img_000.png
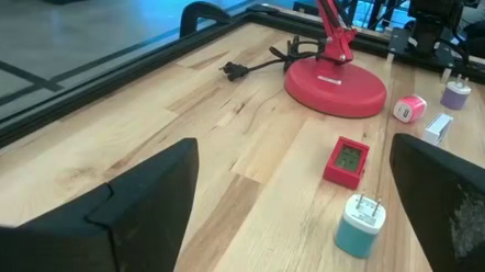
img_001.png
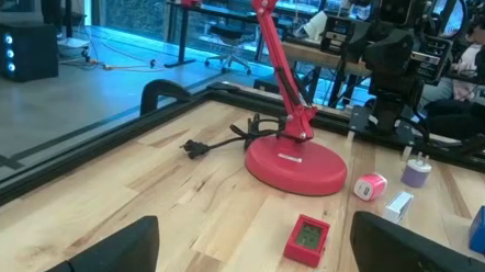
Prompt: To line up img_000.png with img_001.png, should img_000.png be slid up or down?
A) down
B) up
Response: A)

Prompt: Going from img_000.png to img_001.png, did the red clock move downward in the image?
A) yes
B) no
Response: A)

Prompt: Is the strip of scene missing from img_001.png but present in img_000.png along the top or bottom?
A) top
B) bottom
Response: B)

